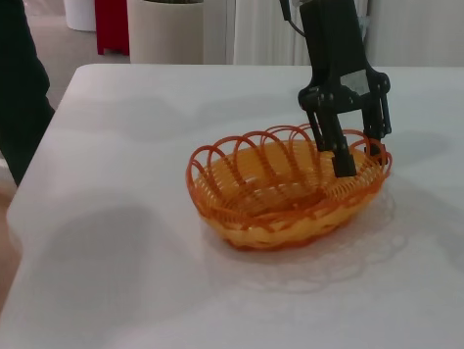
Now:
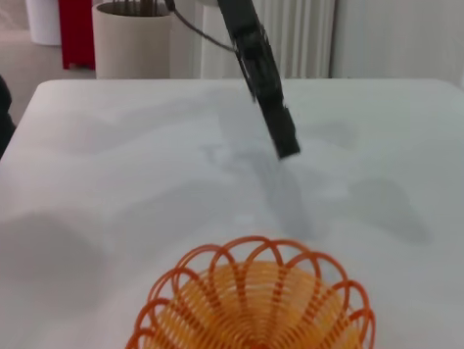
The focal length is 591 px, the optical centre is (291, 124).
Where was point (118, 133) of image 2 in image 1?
[156, 117]
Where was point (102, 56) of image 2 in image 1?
[136, 42]
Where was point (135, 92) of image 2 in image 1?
[172, 76]
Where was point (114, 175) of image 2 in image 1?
[152, 158]
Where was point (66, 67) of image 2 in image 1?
[100, 52]
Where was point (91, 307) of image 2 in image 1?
[133, 286]
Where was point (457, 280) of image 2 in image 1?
out of view
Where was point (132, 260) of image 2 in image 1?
[172, 241]
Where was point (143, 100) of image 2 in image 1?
[180, 84]
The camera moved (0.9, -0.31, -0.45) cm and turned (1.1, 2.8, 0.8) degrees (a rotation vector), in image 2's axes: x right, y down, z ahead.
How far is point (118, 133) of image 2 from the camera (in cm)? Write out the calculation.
In image 1: (156, 117)
Lens distortion: small
Corrected for the turn = (156, 117) rotated by (-1.1, -2.8, -0.8) degrees = (125, 130)
Shift in x = 125 - 118 = 7 px, too small to triangulate
Depth by eye ≈ 65.0 cm
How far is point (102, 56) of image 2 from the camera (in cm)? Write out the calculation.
In image 1: (136, 42)
Lens distortion: small
Corrected for the turn = (136, 42) rotated by (-1.1, -2.8, -0.8) degrees = (104, 55)
Shift in x = 104 - 102 = 2 px, too small to triangulate
Depth by eye ≈ 230.9 cm
